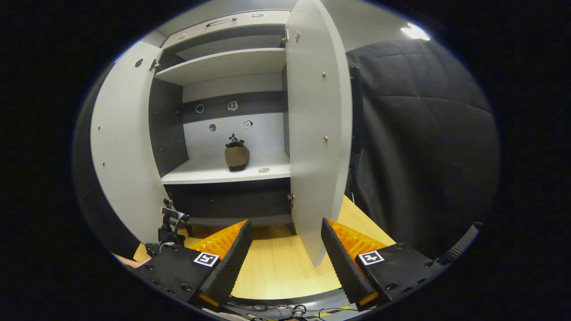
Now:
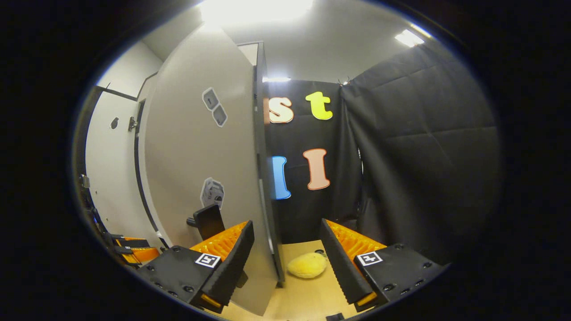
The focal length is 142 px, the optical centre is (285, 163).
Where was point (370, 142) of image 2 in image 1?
[365, 101]
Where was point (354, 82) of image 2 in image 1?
[355, 52]
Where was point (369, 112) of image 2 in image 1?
[366, 76]
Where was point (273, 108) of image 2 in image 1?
hidden
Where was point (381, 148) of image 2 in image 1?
[376, 106]
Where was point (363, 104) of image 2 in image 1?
[361, 69]
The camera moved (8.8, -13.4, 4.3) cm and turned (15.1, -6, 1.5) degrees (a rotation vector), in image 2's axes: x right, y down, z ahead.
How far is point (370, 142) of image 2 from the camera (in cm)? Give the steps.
Same point in image 1: (365, 101)
Lens distortion: too large to triangulate
Depth by eye ≈ 75.2 cm
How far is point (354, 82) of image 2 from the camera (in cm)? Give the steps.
Same point in image 1: (355, 52)
Lens distortion: too large to triangulate
Depth by eye ≈ 80.8 cm
